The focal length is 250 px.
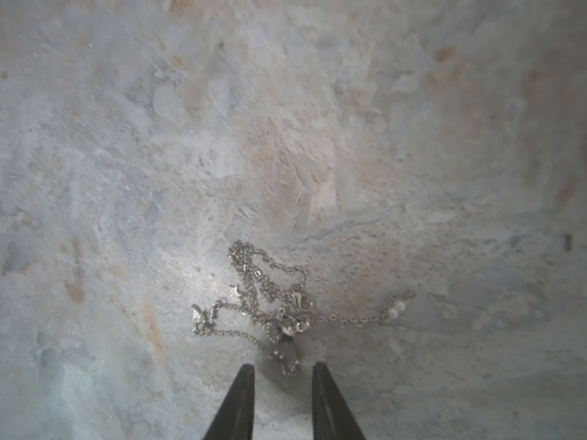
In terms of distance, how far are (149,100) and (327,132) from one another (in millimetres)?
73

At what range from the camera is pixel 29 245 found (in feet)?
0.376

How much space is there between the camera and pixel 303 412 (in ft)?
0.327

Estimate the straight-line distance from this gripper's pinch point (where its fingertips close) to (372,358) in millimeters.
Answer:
35

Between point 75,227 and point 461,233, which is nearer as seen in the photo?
point 461,233

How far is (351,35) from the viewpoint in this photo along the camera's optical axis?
8.7 cm

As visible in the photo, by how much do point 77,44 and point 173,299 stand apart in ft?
0.353

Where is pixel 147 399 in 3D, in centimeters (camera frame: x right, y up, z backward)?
(-7.0, -8.1, -11.2)

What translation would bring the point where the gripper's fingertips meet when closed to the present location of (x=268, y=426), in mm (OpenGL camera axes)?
(-7, -28, -10)

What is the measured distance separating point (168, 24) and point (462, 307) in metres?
0.146

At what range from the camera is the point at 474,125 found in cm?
8.4

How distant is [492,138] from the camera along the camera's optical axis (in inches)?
3.29

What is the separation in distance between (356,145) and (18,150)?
15.2 cm

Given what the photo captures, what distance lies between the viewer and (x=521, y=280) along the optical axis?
85 mm

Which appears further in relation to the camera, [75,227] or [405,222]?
[75,227]

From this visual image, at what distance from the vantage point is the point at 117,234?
10.6 cm

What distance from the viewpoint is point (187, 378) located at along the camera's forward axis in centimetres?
10.7

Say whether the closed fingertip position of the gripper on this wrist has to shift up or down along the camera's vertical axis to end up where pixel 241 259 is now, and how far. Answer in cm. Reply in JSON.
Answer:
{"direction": "up", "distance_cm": 4.0}

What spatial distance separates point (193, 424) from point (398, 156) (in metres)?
0.139

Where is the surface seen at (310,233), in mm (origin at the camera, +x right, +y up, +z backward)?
(6, -5, -94)

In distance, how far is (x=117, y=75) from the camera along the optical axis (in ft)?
0.331

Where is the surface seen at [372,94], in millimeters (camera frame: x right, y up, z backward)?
(27, 40, -88)

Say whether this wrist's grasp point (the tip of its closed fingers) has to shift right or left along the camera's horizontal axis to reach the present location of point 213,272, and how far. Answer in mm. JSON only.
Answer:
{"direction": "left", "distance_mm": 30}
